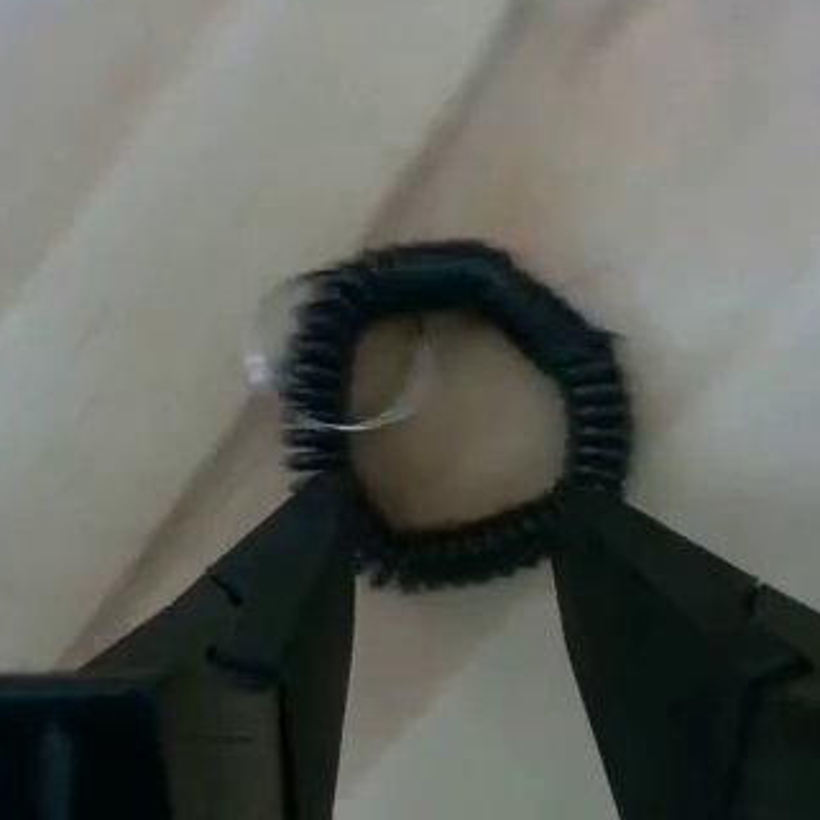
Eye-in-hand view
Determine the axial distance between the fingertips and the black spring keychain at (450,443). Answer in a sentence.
Ignoring sideways offset, the black spring keychain at (450,443) is ahead of the fingertips along the tool axis by 2.7 cm.

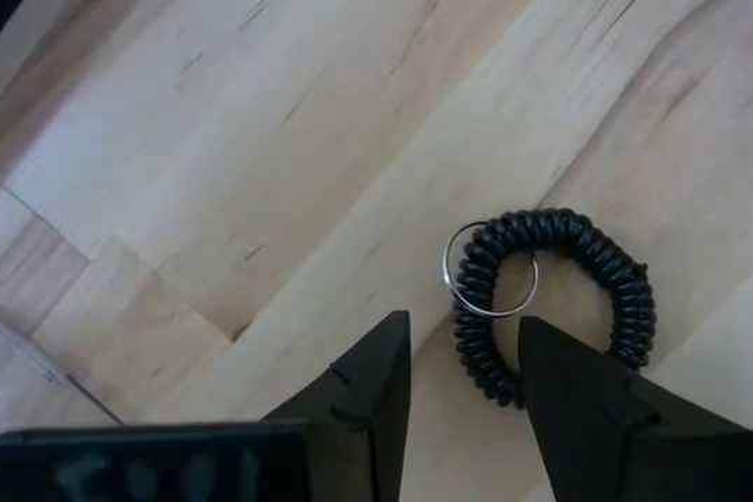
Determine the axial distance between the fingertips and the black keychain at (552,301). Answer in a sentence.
Ignoring sideways offset, the black keychain at (552,301) is ahead of the fingertips along the tool axis by 2.0 cm.

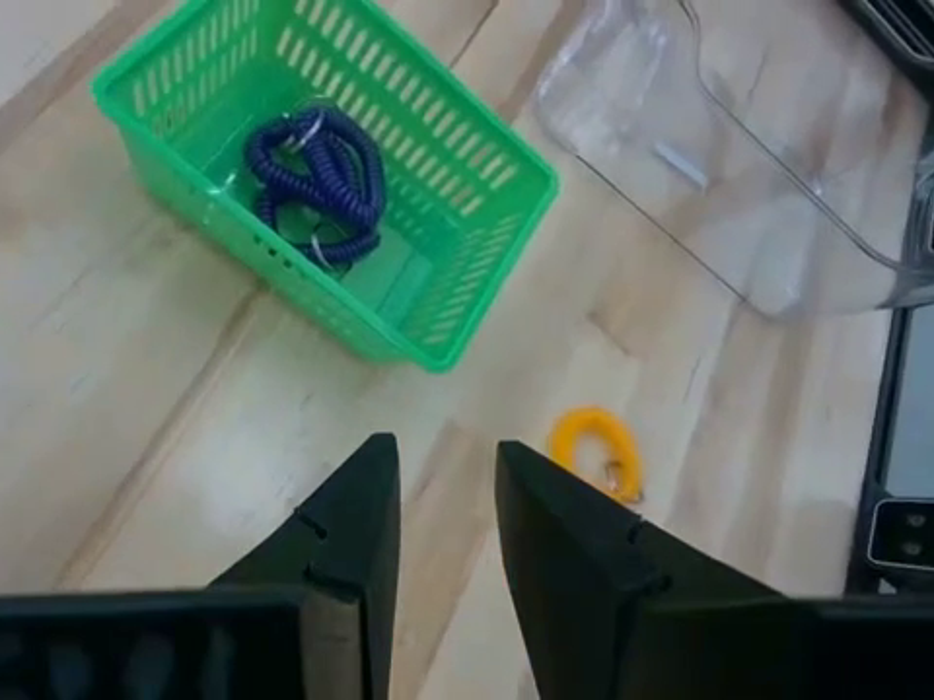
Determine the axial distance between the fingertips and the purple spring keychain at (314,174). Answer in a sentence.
Ignoring sideways offset, the purple spring keychain at (314,174) is ahead of the fingertips along the tool axis by 19.1 cm.

